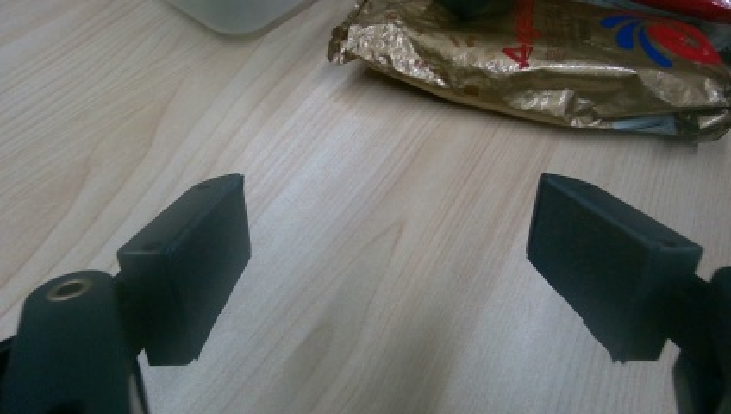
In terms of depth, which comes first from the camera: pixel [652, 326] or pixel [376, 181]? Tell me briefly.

I'd say pixel [652, 326].

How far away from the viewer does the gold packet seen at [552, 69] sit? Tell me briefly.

It's about 165 millimetres away.

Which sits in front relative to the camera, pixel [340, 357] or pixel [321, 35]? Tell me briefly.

Pixel [340, 357], by the look of it.

